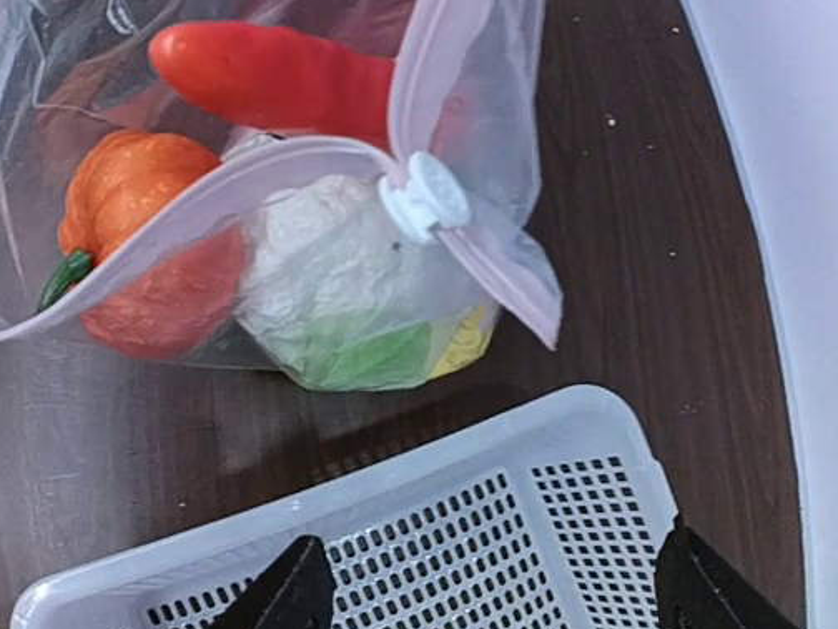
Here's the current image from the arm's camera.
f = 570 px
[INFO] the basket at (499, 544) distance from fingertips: 290 mm
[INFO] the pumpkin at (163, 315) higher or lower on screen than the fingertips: higher
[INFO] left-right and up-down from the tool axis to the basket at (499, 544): right by 6 mm; down by 227 mm
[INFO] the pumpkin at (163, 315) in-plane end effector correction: left by 114 mm; up by 0 mm
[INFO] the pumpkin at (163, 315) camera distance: 174 mm
